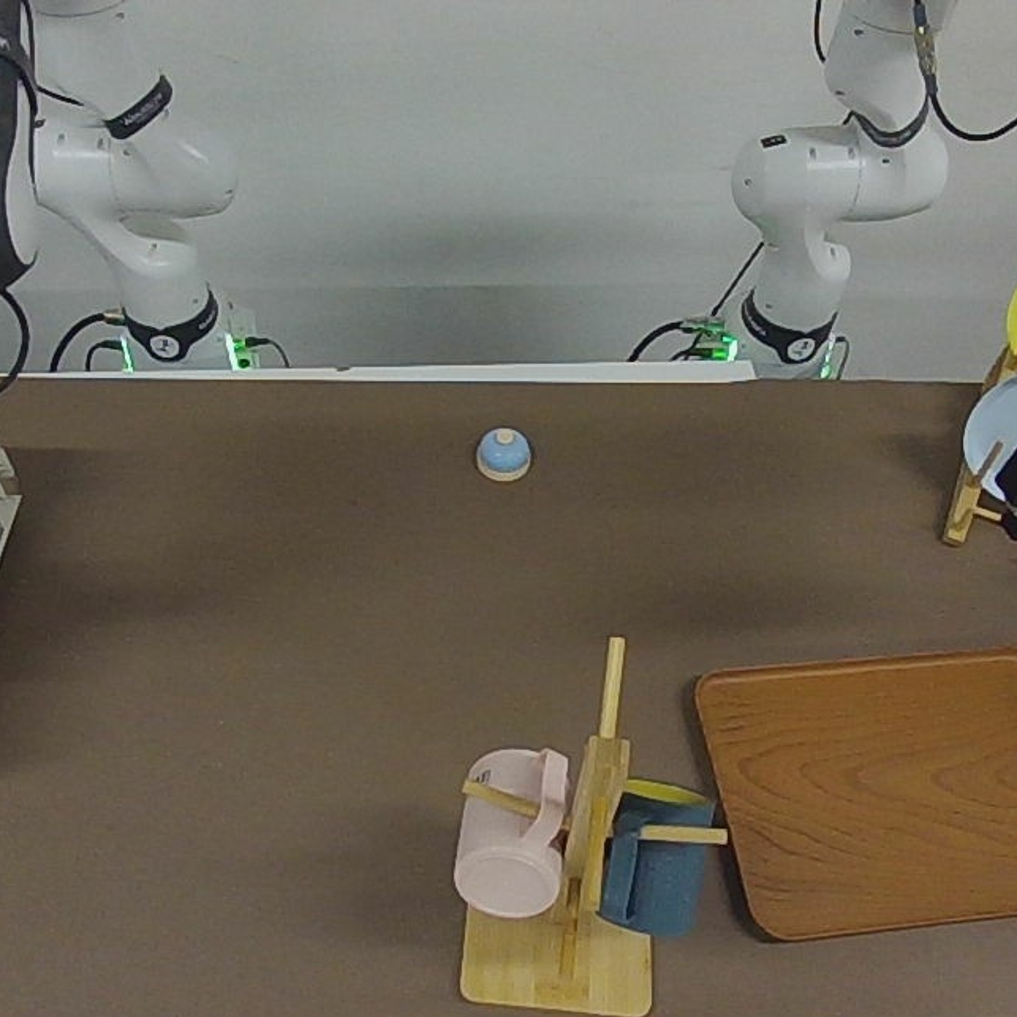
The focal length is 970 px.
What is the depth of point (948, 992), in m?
0.82
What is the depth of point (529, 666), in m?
1.00
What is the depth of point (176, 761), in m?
0.94
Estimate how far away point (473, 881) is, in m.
0.70
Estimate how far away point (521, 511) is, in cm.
112.7
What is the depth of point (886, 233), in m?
1.83
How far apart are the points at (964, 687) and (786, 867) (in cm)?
28.6
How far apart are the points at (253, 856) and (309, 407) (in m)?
0.57
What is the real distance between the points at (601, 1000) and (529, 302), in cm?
143.5
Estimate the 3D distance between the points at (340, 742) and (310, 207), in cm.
114.2
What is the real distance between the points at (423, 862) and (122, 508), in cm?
54.2
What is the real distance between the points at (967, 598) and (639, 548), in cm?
35.6
